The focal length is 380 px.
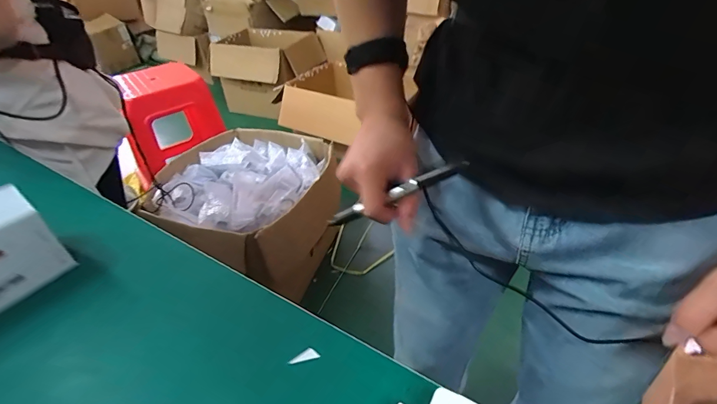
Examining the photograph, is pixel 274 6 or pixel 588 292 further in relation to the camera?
pixel 274 6

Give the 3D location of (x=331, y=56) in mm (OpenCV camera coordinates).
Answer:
(-152, -805, 2113)

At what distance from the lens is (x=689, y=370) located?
52.6 centimetres

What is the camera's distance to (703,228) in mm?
334

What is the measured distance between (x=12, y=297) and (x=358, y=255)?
1078 millimetres

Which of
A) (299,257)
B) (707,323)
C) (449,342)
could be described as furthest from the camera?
(299,257)

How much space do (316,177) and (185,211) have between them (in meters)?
0.359

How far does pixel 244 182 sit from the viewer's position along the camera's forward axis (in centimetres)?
108.1

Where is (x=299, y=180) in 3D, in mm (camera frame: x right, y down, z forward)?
(-166, -61, 1077)

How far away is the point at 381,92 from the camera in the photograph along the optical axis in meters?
0.402

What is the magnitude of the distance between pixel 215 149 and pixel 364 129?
99.6 cm

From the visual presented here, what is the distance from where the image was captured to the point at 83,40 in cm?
75.3

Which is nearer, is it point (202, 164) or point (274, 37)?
point (202, 164)

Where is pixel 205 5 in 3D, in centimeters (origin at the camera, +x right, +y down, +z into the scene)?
(-92.4, -118.7, 229.5)

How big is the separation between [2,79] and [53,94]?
72mm

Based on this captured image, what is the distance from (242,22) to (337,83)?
32.12 inches

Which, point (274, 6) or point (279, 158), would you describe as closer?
point (279, 158)

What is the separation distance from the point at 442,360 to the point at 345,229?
3.033ft

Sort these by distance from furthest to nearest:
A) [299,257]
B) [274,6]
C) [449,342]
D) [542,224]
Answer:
[274,6] > [299,257] > [449,342] > [542,224]

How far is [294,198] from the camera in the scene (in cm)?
103.0

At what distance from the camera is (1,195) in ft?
1.215

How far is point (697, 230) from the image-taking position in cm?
33.3

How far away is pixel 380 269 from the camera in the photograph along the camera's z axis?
131.4cm
